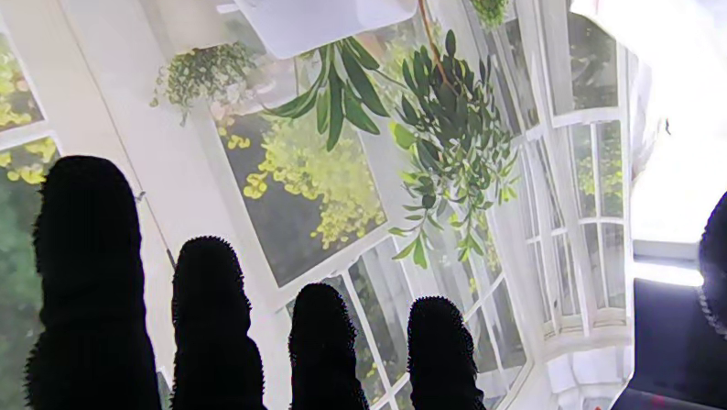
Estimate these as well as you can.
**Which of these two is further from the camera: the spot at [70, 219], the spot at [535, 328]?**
spot at [535, 328]

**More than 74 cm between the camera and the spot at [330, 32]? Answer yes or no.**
No.

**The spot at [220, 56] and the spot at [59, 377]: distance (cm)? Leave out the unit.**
45.4

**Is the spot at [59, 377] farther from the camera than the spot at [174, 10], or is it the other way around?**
spot at [174, 10]

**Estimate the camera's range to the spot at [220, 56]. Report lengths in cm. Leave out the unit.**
48.1

